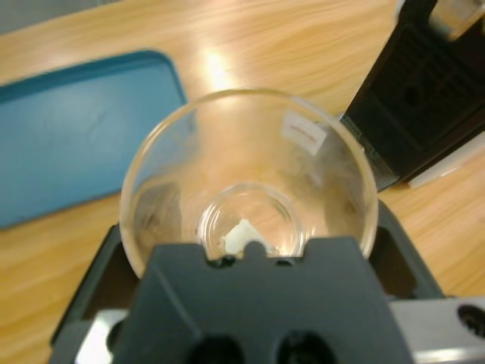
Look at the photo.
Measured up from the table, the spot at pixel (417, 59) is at 10.3 centimetres.
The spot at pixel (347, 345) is 15.4 centimetres above the table.
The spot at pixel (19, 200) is 0.0 centimetres above the table.
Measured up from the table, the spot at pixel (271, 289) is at 14.9 centimetres.
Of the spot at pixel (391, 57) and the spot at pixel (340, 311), the spot at pixel (340, 311) is higher.
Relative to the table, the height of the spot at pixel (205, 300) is 14.9 centimetres.
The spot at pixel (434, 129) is 7.7 centimetres above the table.
